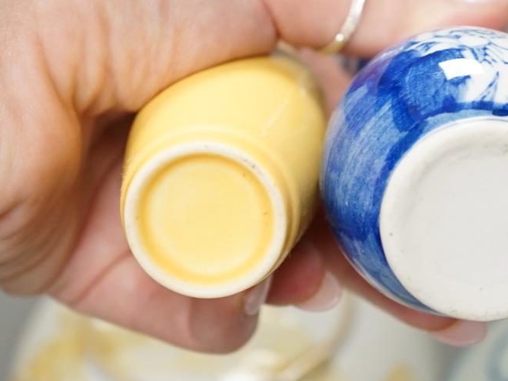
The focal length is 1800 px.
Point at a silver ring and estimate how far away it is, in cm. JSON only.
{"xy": [354, 5], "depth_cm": 37.9}
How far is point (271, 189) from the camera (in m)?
0.308
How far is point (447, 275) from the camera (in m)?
0.303
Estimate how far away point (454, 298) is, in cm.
30.4
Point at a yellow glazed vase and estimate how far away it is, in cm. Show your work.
Position in the image: (225, 175)
Edge pixels: (167, 285), (285, 54)
Size in the image = sqrt((285 - 167)^2 + (285 - 54)^2) = 259 px
Actual size ≈ 4.5 cm
Distance from the camera = focal length * actual size / size in the image = 1800 * 4.5 / 259 = 31.3 cm
